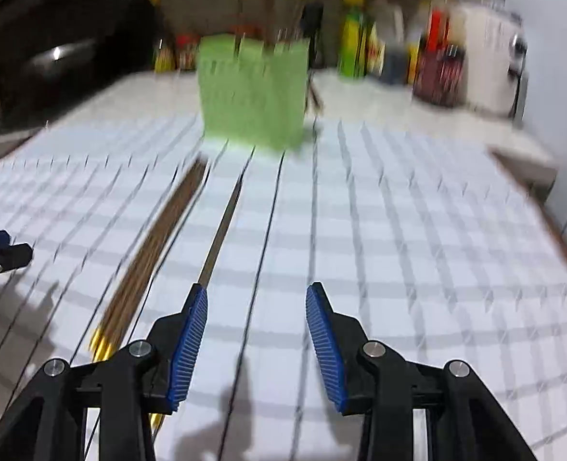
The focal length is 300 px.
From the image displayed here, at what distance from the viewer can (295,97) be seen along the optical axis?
344 millimetres

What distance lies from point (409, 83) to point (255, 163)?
0.590 meters

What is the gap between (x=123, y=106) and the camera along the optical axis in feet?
1.784

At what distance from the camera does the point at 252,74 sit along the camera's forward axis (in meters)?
0.311

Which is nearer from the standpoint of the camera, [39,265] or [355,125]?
[39,265]

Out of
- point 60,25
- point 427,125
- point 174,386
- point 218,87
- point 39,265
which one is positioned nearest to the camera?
point 174,386

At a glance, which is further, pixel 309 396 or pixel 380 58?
pixel 380 58

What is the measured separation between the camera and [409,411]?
5.5 cm

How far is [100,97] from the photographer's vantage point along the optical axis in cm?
62.6

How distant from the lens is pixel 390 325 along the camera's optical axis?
0.194m

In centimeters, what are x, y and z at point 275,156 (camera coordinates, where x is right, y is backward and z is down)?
(-1.0, -36.1, -9.2)

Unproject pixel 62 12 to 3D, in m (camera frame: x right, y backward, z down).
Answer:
(-0.731, -0.580, -0.740)

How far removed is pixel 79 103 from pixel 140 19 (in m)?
0.338

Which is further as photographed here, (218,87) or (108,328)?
(218,87)

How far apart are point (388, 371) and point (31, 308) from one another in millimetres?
267

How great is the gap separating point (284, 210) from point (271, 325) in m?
0.124

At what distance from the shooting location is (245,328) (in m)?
0.193

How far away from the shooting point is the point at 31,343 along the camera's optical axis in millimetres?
156

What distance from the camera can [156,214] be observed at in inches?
10.84

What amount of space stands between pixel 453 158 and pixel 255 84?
1.019 ft

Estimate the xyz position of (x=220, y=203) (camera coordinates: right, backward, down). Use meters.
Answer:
(-0.063, -0.292, -0.027)

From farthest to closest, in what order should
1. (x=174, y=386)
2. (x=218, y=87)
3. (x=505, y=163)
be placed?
(x=505, y=163)
(x=218, y=87)
(x=174, y=386)

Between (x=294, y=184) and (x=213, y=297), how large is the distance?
0.522 feet
